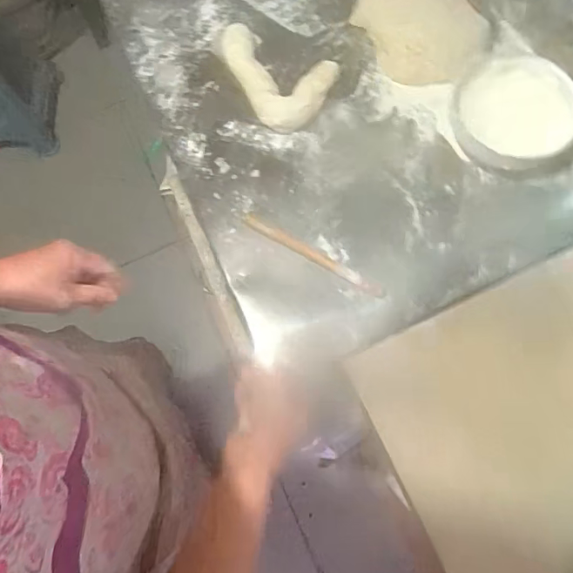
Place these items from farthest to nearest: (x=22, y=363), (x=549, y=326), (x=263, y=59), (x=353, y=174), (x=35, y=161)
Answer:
1. (x=35, y=161)
2. (x=263, y=59)
3. (x=353, y=174)
4. (x=549, y=326)
5. (x=22, y=363)

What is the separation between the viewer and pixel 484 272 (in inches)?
26.78

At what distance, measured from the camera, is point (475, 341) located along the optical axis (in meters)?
0.650

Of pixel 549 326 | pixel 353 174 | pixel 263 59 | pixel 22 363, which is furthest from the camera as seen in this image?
pixel 263 59

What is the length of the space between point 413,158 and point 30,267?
535 millimetres

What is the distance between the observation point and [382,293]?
67.4 cm

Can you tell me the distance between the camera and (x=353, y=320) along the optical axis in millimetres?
677

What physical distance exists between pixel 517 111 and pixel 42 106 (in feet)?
5.045

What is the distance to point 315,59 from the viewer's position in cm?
79.0

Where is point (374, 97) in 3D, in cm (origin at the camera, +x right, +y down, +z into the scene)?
(14.4, -31.0, 75.8)

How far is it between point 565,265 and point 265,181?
0.458 m

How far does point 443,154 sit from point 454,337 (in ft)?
0.924

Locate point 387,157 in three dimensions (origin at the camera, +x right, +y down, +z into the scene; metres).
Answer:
(0.160, -0.204, 0.731)

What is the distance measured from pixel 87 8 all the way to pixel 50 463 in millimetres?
1997

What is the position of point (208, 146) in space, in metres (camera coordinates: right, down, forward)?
(-0.117, -0.222, 0.750)

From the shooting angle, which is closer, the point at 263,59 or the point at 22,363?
the point at 22,363

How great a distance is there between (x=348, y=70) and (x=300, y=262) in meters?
0.336

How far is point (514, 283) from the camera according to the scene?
675mm

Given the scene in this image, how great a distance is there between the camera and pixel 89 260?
56.2 cm

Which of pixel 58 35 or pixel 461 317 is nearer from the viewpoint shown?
pixel 461 317

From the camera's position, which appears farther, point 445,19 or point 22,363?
point 445,19

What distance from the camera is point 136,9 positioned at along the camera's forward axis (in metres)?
0.838

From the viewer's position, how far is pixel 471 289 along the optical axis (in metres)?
0.674
